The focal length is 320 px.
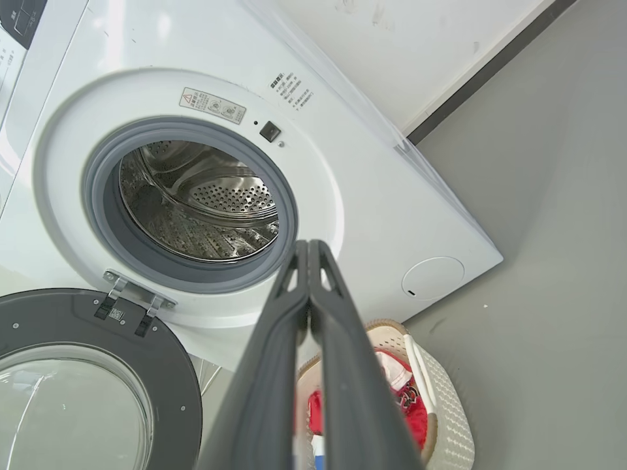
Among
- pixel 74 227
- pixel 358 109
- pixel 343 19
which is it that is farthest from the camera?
pixel 343 19

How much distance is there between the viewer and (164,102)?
1.349 feet

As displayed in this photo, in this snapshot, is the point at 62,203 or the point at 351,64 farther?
the point at 351,64

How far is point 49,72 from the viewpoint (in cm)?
36.8

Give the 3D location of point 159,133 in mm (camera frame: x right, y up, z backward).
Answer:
(-213, 140, -432)

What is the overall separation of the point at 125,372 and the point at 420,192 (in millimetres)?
569

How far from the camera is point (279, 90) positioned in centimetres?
39.0

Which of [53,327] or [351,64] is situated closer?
[53,327]

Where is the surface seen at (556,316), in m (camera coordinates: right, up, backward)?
(0.375, -0.127, -0.502)

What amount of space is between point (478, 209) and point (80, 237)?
2.623 ft

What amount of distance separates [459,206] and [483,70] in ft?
1.997

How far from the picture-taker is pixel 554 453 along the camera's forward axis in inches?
16.39

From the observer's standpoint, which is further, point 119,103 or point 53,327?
point 53,327

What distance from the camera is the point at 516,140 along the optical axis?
2.486ft

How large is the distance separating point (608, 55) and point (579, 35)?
0.139 meters

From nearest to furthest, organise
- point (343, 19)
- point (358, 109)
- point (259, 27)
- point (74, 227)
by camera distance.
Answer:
point (259, 27), point (358, 109), point (74, 227), point (343, 19)

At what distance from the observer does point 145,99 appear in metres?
0.407

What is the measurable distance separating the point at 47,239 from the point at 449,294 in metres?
0.728

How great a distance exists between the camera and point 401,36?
0.891 metres

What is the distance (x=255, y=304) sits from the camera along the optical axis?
0.652 metres

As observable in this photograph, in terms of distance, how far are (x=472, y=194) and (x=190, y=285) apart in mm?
665

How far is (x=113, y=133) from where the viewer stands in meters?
0.431

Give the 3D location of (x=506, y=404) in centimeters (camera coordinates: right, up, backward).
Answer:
(29.2, -25.7, -49.0)
